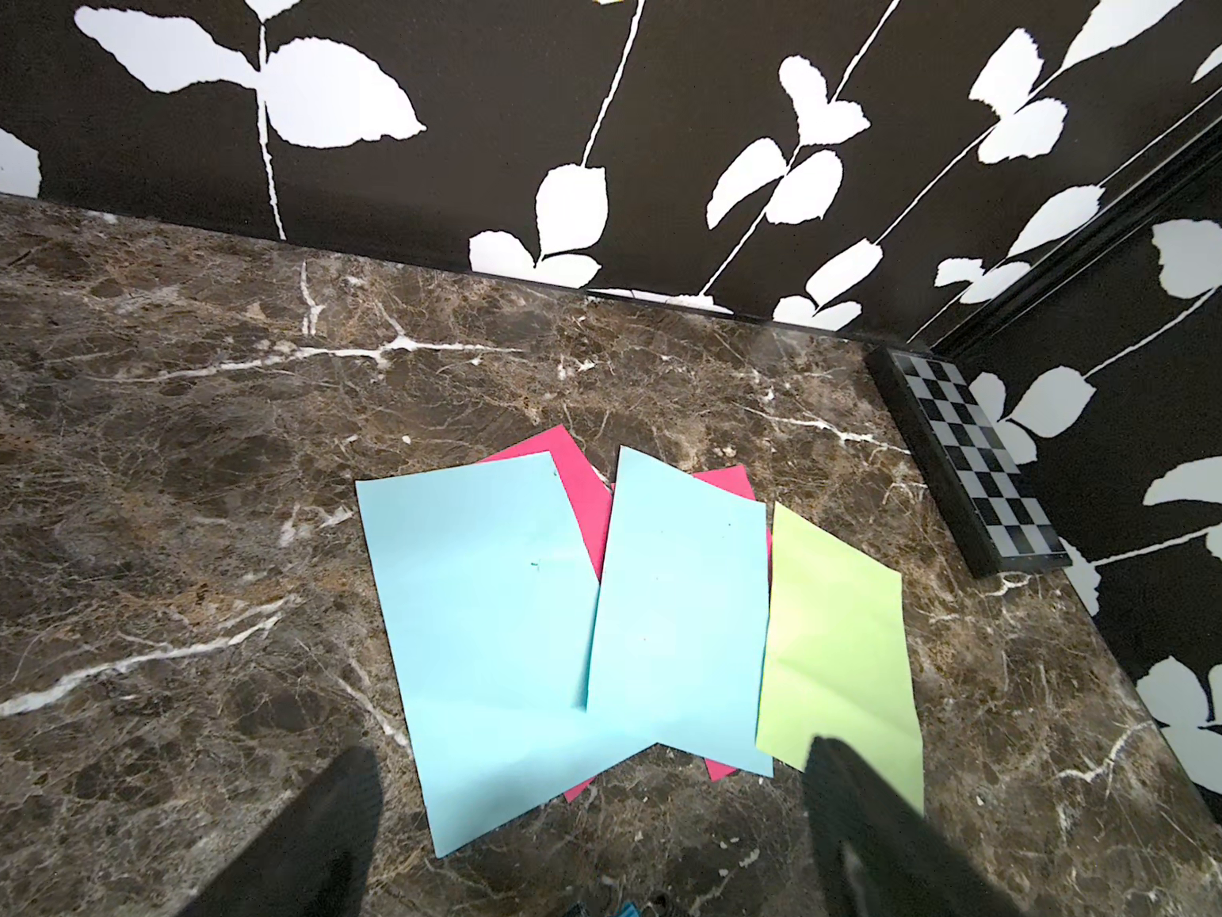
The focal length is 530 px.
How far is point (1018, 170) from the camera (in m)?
0.57
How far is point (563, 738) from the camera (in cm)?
33.2
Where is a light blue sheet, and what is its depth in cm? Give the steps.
Pixel: (475, 543)
Opposite edges: (395, 669), (591, 626)
Size in the image = √((591 - 395)² + (669 - 626)²) = 201 px
Real size ≈ 13.0 cm
Depth = focal length × real size / size in the image = 530 × 13.0 / 201 = 34.3 cm
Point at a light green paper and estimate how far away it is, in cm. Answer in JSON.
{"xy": [834, 655], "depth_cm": 44.6}
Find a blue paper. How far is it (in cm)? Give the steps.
Pixel: (681, 622)
Opposite edges: (678, 747), (709, 484)
Size in the image = √((709 - 678)² + (747 - 484)²) = 265 px
Real size ≈ 20.7 cm
Depth = focal length × real size / size in the image = 530 × 20.7 / 265 = 41.4 cm
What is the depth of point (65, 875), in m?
0.23
